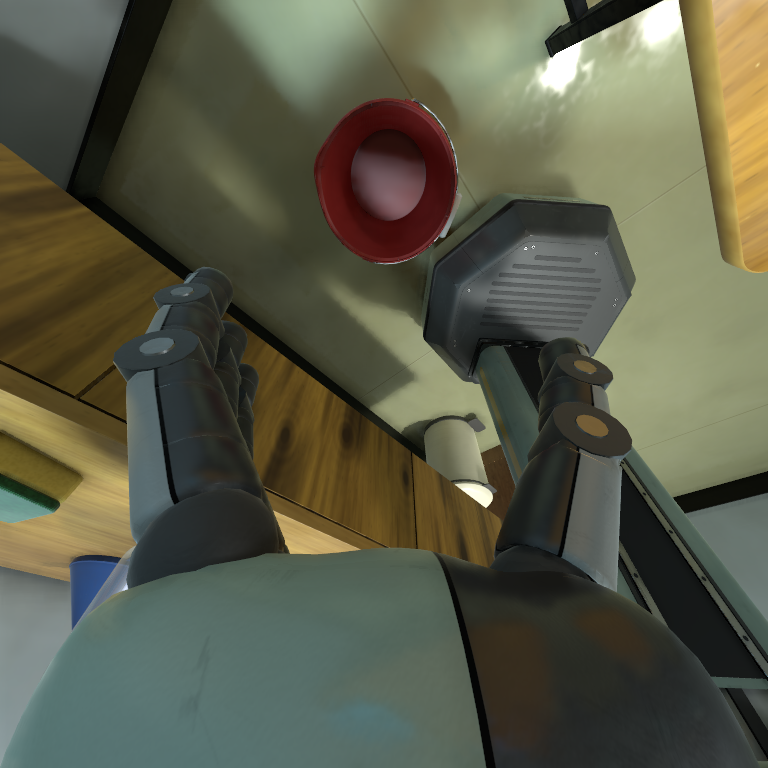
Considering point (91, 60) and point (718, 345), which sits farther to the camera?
point (718, 345)

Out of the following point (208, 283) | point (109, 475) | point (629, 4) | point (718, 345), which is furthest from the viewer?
point (718, 345)

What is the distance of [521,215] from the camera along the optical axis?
0.661 meters

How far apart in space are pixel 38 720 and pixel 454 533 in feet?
1.912

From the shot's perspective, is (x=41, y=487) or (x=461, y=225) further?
(x=461, y=225)

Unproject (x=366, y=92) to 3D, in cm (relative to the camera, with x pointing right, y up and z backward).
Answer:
(-4.1, 68.6, -69.2)

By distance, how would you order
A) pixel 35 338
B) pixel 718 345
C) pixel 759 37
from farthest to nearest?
pixel 718 345 → pixel 35 338 → pixel 759 37

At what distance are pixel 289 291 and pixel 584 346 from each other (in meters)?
1.021

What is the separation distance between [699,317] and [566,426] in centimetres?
144.6

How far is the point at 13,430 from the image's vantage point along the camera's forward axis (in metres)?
0.222

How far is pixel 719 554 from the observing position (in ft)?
5.115

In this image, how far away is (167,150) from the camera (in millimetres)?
771

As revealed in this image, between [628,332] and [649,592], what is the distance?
3.322 ft

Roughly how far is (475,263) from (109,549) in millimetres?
827

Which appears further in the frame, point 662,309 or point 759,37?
point 662,309

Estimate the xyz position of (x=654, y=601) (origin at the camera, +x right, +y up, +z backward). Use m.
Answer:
(0.337, -0.271, -0.367)

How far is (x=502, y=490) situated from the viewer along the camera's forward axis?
136.2 cm

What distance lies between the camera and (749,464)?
1576 mm

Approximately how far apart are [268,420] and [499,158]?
2.864 feet

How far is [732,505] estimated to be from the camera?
162.9cm

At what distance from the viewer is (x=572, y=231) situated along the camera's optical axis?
2.142ft

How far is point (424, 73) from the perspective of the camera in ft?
2.198

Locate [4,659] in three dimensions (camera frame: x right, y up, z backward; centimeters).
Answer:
(-50.2, -36.5, -39.0)
